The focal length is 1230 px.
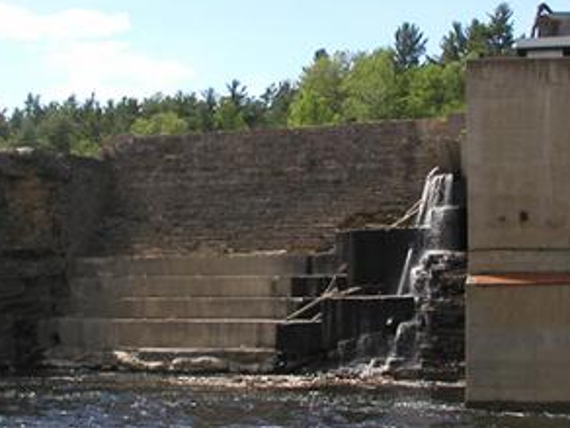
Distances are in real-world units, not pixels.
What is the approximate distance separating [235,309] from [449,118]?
9.05 meters

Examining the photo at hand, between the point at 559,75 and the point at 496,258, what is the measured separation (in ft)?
11.5

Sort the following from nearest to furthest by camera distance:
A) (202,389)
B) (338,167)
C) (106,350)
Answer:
(202,389) < (106,350) < (338,167)

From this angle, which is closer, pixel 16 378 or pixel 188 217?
pixel 16 378

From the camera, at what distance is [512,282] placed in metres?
21.3

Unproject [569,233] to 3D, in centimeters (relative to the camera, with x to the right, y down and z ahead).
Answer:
(515, 36, 2227)

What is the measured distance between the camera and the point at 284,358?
1074 inches

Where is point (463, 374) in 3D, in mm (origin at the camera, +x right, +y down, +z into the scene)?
(3597, 3224, 24648)

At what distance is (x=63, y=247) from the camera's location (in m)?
34.0

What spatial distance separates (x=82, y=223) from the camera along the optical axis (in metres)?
35.5

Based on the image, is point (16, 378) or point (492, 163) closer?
point (492, 163)

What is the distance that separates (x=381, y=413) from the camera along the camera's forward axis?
67.9ft

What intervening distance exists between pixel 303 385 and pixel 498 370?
5.26 meters

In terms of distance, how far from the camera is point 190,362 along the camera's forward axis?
2801cm

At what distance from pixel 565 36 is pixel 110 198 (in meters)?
16.0

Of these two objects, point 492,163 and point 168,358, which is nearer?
point 492,163

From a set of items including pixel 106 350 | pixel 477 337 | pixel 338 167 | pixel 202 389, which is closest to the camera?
pixel 477 337

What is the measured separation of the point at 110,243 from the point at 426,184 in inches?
393

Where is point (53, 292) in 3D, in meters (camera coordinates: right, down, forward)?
(-6.24, 2.11, 33.02)

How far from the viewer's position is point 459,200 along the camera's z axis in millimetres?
28927

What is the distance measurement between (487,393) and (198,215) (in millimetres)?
16344

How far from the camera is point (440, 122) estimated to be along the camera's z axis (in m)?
34.7
